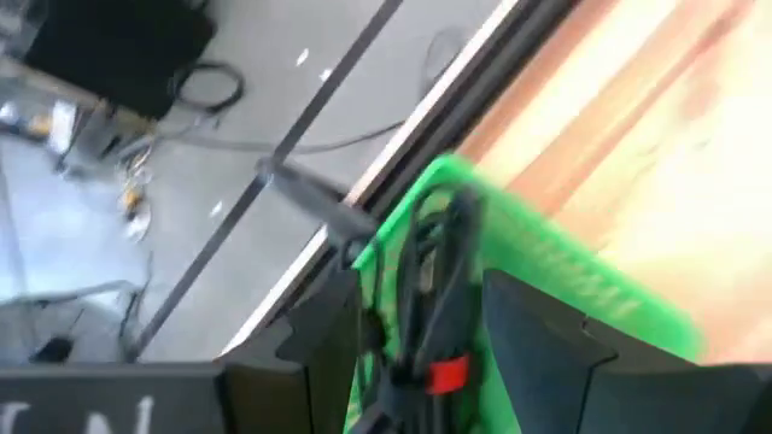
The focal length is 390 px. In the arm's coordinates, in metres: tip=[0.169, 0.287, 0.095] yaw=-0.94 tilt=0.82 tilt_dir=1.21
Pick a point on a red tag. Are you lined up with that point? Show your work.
Red tag: pixel (445, 370)
Going straight down, the gripper lands at: (514, 312)
Offset right in the image ≈ -0.016 m
Offset up in the image ≈ -0.024 m
Image right, in the arm's axes = (cos(yaw), sin(yaw)) = (cos(-0.94), sin(-0.94)) = (0.590, -0.808)
Image up, in the arm's axes = (-sin(yaw), cos(yaw)) = (0.808, 0.590)
Move = offset right * image right + offset up * image up = -0.016 * (0.590, -0.808) + (-0.024) * (0.808, 0.590) = (-0.029, -0.001) m
Goal = tip + move = (0.169, 0.287) + (-0.029, -0.001) = (0.140, 0.286) m
Distance to move = sqrt((-0.029)^2 + (-0.001)^2) = 0.029 m
Lined up (within 0.02 m)? 0.029 >= 0.02, so no
